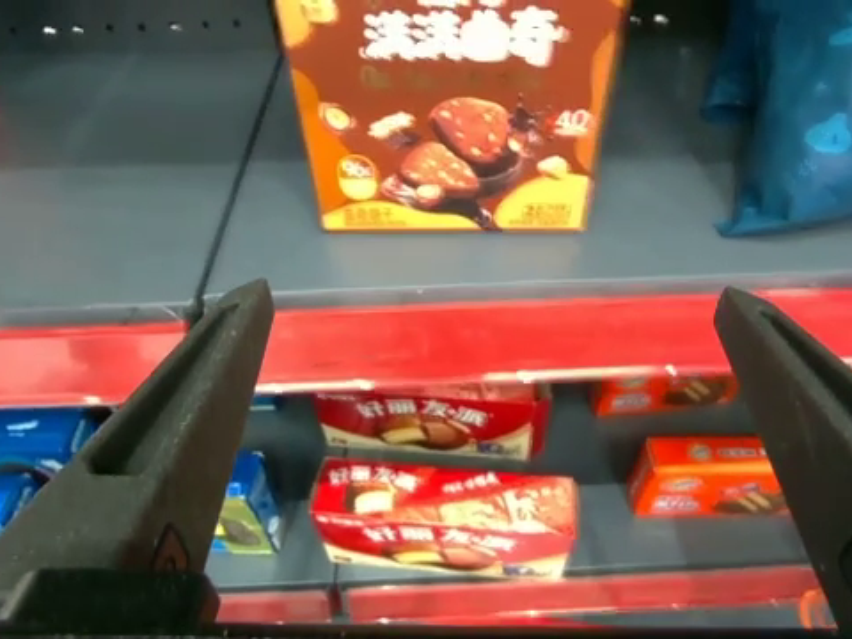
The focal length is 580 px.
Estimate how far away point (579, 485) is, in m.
0.630
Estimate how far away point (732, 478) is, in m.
0.548
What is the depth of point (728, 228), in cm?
30.3
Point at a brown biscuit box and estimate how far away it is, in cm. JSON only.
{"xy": [453, 87], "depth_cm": 24.4}
